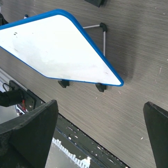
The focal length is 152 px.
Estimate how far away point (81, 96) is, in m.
0.461
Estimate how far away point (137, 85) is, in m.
0.353
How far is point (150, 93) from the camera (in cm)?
33.9
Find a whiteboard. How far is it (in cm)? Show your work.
Pixel: (51, 49)
Edge pixels: (20, 20), (118, 86)
Size in pixels = sqrt((118 - 20)^2 + (86 - 20)^2) = 118 px
True size ≈ 22.7 cm
Depth = focal length * true size / size in pixels = 152 * 22.7 / 118 = 29.2 cm
